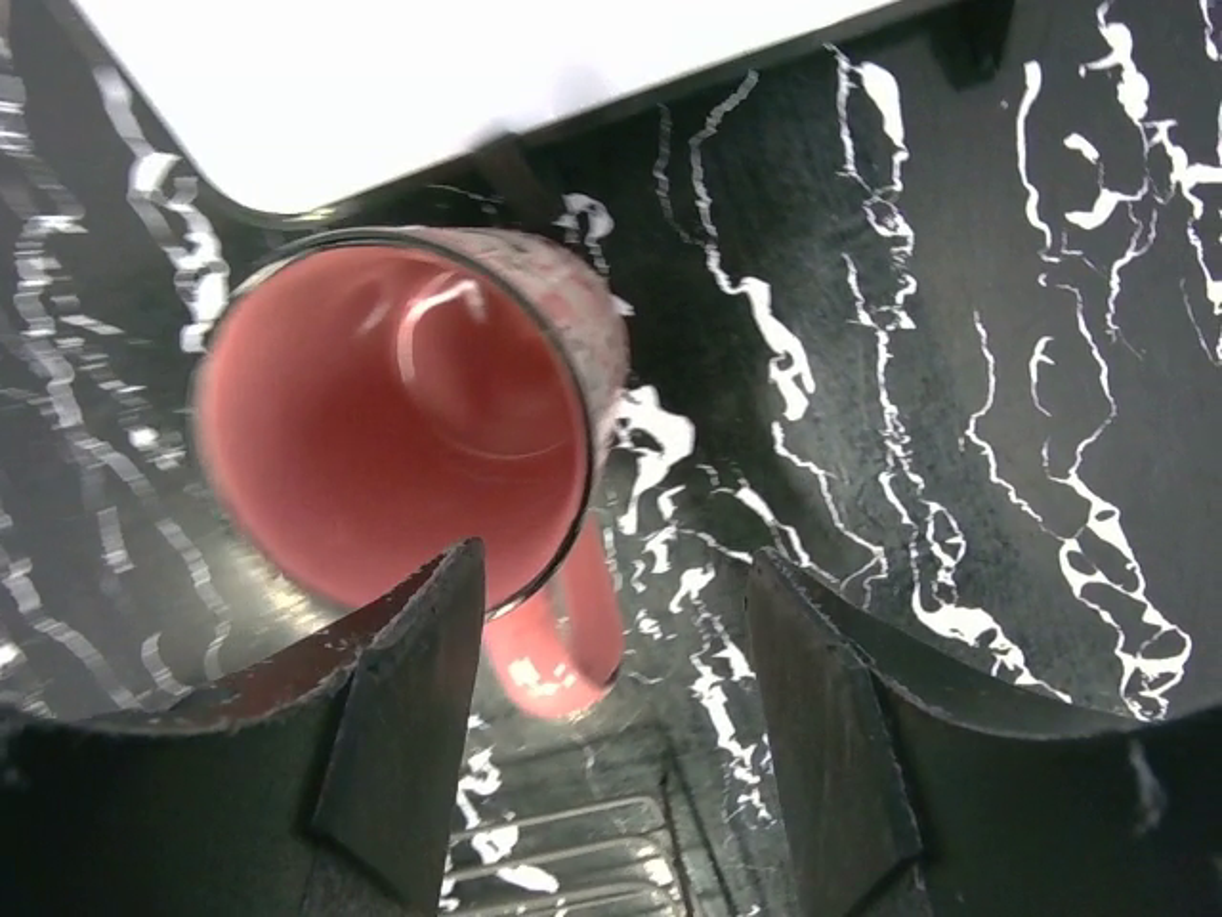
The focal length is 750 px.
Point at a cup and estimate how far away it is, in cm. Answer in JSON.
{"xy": [405, 396], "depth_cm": 25.7}
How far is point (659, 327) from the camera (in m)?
0.260
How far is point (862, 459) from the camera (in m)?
0.269
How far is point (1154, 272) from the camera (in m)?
0.243
